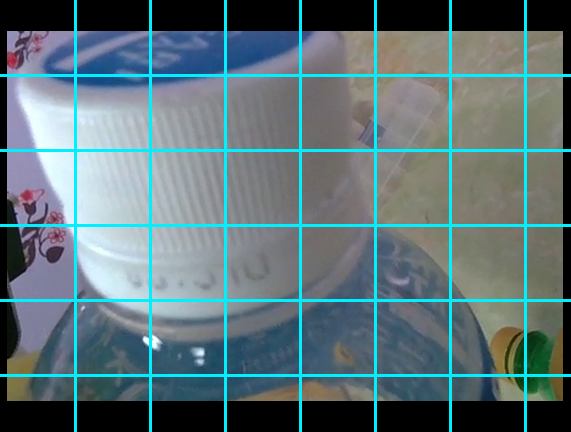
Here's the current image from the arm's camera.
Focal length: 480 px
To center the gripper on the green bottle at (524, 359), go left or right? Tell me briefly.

The green bottle at (524, 359)? right.

